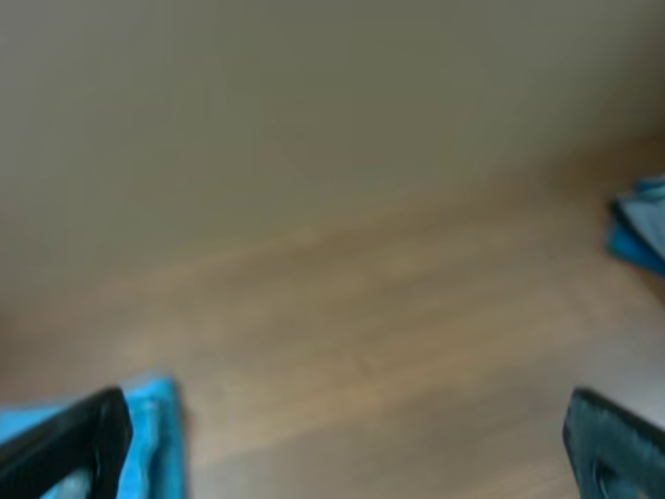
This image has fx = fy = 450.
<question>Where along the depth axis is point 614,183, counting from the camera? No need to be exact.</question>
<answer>approx. 833 mm</answer>
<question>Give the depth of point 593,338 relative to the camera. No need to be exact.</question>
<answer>approx. 611 mm</answer>
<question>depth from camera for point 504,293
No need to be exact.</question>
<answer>approx. 686 mm</answer>
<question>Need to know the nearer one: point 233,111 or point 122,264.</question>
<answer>point 233,111</answer>
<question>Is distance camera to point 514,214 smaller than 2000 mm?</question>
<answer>yes</answer>
